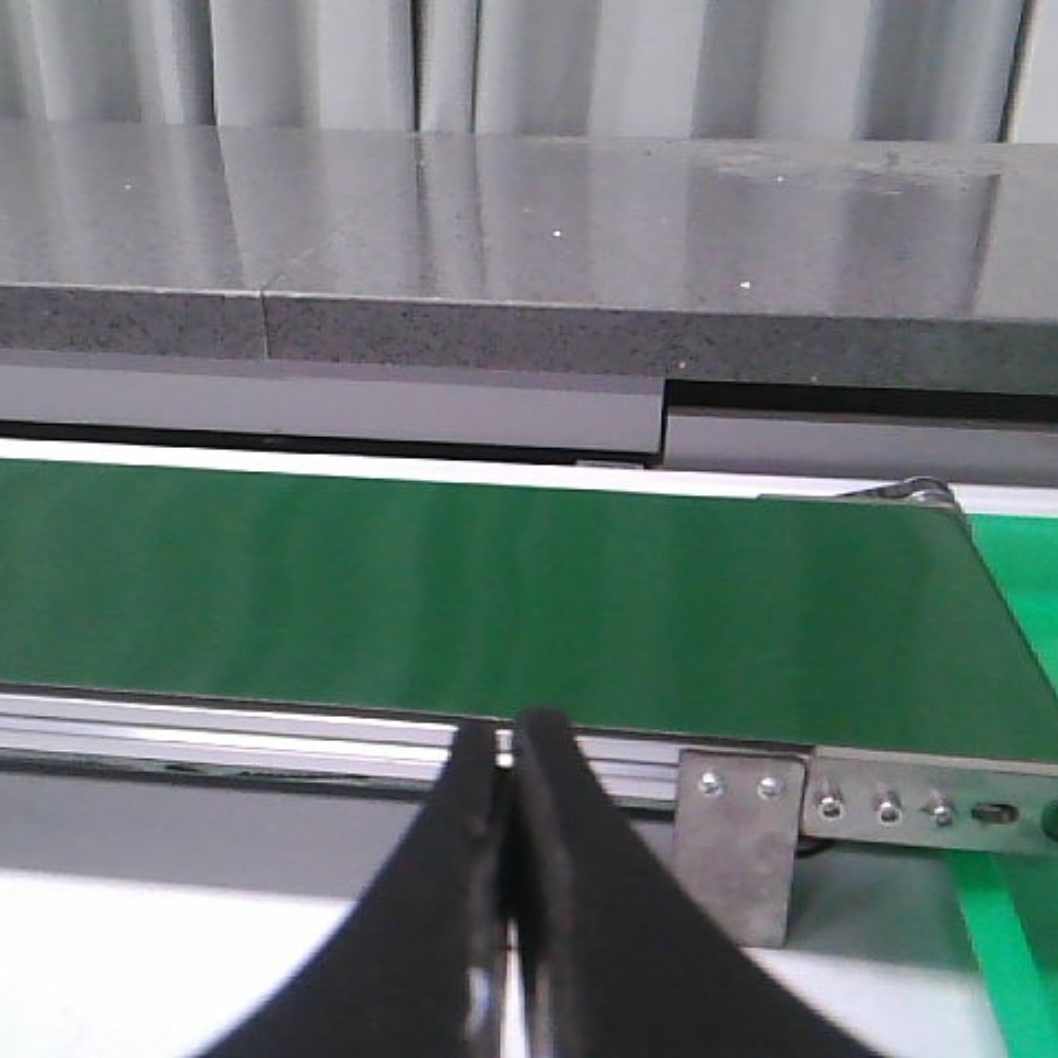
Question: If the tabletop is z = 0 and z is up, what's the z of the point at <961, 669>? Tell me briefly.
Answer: It's 70 millimeters up.

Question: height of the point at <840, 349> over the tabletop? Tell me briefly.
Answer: Its height is 76 millimeters.

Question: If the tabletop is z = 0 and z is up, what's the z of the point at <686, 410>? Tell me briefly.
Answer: It's 33 millimeters up.

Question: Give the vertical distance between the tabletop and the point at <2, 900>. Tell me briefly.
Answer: Its height is 0 millimeters.

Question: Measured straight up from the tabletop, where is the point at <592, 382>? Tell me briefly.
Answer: Its height is 48 millimeters.

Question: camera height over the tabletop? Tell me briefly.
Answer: It's 263 millimeters up.

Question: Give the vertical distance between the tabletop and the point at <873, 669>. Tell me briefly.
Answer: It's 70 millimeters up.

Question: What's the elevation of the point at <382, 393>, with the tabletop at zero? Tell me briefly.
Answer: It's 37 millimeters up.

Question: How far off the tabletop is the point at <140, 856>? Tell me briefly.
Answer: It's 0 millimeters up.

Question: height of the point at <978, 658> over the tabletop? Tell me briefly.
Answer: Its height is 70 millimeters.

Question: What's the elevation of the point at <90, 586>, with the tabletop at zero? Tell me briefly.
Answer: Its height is 71 millimeters.

